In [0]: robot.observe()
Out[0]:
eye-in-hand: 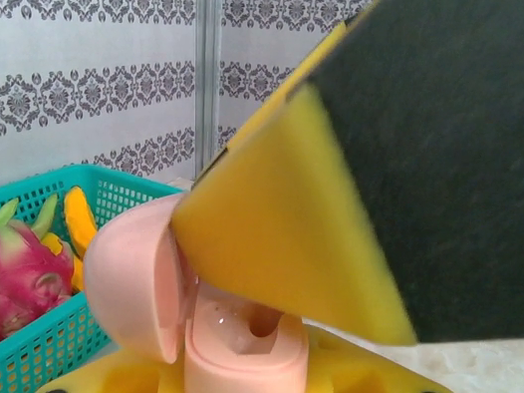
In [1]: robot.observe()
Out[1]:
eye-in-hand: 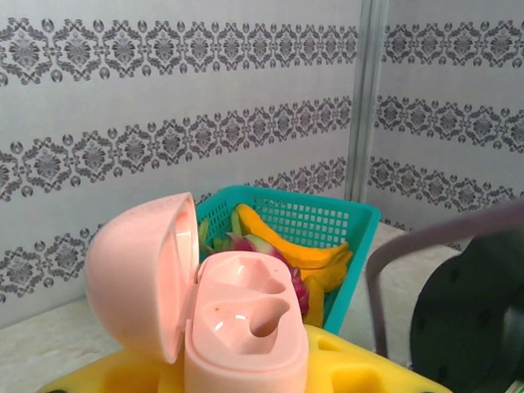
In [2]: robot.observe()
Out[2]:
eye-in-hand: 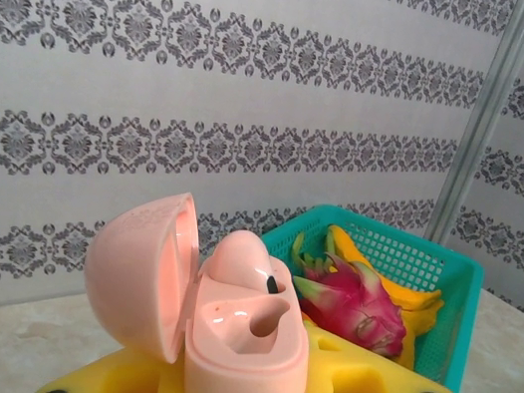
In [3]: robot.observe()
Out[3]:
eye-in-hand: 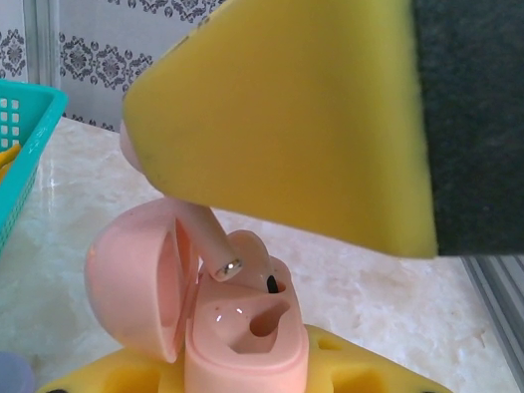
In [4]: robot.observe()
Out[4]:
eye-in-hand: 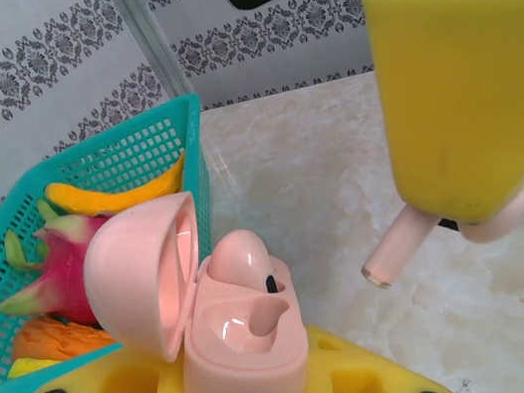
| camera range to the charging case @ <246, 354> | 2.3 in. |
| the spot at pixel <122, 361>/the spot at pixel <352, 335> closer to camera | The spot at pixel <122, 361>. |
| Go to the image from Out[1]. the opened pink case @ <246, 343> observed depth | 2.9 in. |
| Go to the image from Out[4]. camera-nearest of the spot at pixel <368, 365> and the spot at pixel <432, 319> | The spot at pixel <368, 365>. |
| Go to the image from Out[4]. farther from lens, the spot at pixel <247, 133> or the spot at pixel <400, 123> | The spot at pixel <247, 133>. |
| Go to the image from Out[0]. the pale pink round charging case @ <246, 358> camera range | 2.4 in. |
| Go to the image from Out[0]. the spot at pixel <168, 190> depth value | 20.0 in. |
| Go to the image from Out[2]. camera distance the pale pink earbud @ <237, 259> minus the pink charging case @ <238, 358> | 0.9 in. |
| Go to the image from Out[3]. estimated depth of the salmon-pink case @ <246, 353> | 2.5 in. |
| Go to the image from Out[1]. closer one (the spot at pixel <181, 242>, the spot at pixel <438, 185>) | The spot at pixel <181, 242>. |
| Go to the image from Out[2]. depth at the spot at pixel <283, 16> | 20.2 in. |
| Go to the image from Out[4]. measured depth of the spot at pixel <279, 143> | 20.3 in. |
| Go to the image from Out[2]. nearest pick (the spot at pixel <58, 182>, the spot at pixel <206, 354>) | The spot at pixel <206, 354>. |
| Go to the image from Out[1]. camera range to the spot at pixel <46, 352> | 17.8 in. |
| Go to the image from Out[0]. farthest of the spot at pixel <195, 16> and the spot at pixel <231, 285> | The spot at pixel <195, 16>. |
